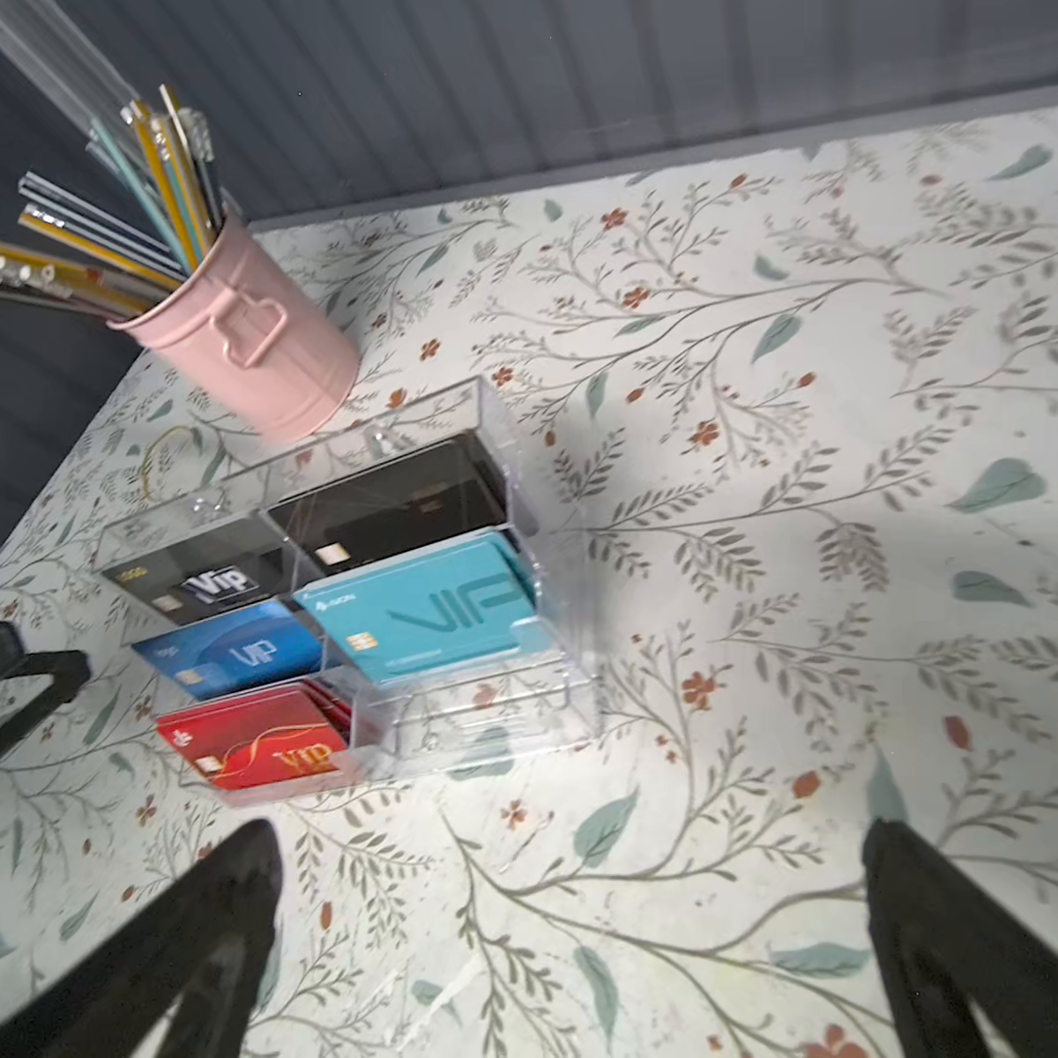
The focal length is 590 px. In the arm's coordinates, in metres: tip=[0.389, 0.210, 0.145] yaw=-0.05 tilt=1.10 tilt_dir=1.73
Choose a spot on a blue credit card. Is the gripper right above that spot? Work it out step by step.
Blue credit card: at (245, 648)
Where the gripper would land: (720, 898)
Error right in the picture ≈ -0.178 m
Error up in the picture ≈ 0.088 m
Picture right, in the arm's axes = (cos(yaw), sin(yaw)) = (cos(-0.05), sin(-0.05)) = (0.999, -0.050)
Picture up, in the arm's axes = (-sin(yaw), cos(yaw)) = (0.050, 0.999)
Move = error right × picture right + error up × picture up = -0.178 × (0.999, -0.050) + 0.088 × (0.050, 0.999) = (-0.173, 0.097) m
New position = tip + move = (0.389, 0.210) + (-0.173, 0.097) = (0.216, 0.307) m
Distance to move = √((-0.173)² + 0.097²) = 0.198 m
Lined up (within 0.02 m)? 0.198 ≥ 0.02, so no
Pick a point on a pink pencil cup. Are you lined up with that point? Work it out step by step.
Pink pencil cup: at (239, 328)
Where the gripper would land: (720, 898)
Error right in the picture ≈ -0.229 m
Error up in the picture ≈ 0.274 m
Picture right, in the arm's axes = (cos(yaw), sin(yaw)) = (cos(-0.05), sin(-0.05)) = (0.999, -0.050)
Picture up, in the arm's axes = (-sin(yaw), cos(yaw)) = (0.050, 0.999)
Move = error right × picture right + error up × picture up = -0.229 × (0.999, -0.050) + 0.274 × (0.050, 0.999) = (-0.215, 0.285) m
New position = tip + move = (0.389, 0.210) + (-0.215, 0.285) = (0.174, 0.495) m
Distance to move = √((-0.215)² + 0.285²) = 0.357 m
Lined up (within 0.02 m)? 0.357 ≥ 0.02, so no
